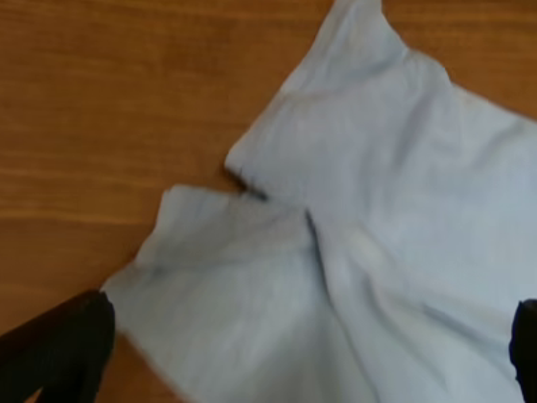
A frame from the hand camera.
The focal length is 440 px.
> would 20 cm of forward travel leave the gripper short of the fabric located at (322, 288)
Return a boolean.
False
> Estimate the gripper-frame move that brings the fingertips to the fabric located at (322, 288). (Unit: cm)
It's 0.3 cm to the right, 7.5 cm down and 9.1 cm forward.
